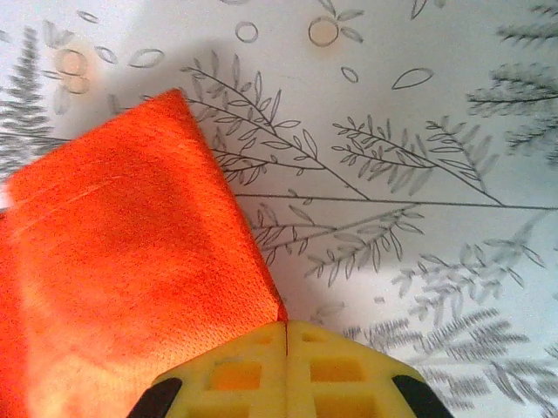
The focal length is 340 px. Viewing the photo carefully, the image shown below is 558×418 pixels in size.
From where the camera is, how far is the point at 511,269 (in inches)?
4.18

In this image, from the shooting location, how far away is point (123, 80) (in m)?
0.10

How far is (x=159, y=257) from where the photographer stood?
3.91 inches

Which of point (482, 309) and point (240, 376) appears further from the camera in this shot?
point (482, 309)

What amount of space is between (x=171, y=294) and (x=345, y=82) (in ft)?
0.27

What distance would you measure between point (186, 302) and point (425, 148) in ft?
0.28

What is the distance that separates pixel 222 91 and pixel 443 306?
0.322 ft

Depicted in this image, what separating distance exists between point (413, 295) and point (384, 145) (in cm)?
4.9

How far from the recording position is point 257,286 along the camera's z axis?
3.90 inches

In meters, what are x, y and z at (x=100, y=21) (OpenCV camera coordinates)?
(-0.055, -0.057, 0.103)

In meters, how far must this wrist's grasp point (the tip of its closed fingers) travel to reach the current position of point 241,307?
0.02

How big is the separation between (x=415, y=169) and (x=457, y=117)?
0.02 metres

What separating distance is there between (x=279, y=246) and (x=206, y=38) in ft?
0.22

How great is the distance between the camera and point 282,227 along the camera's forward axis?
11.0cm

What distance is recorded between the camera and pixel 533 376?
0.368 feet

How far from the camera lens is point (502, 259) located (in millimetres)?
106

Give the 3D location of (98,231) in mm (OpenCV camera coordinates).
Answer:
(-54, 7, 100)

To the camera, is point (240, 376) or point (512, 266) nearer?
point (240, 376)

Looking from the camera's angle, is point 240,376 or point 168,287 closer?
point 240,376

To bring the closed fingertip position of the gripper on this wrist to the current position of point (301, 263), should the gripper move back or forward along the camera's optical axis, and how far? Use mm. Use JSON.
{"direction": "forward", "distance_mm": 18}

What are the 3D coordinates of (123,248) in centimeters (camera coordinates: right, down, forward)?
(-4.7, 1.2, 10.0)

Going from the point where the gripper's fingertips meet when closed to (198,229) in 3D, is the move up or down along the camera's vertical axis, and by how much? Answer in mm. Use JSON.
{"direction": "up", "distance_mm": 30}

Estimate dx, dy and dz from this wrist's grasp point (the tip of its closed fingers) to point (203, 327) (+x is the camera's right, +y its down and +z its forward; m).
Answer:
(-0.024, 0.000, 0.007)

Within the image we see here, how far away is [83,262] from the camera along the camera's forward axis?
10.1 cm

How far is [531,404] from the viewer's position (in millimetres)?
114
